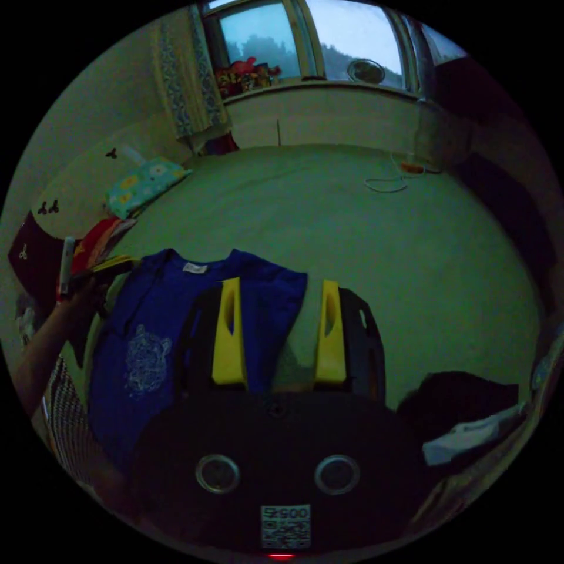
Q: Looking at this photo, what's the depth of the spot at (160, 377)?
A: Maybe 272 mm.
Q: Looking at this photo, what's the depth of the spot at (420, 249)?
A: Maybe 361 mm.
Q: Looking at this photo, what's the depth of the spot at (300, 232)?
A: Maybe 461 mm.
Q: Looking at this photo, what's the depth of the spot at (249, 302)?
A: Maybe 330 mm.
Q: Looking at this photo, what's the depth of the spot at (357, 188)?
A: Maybe 587 mm.
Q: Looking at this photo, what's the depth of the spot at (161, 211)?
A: Maybe 835 mm.
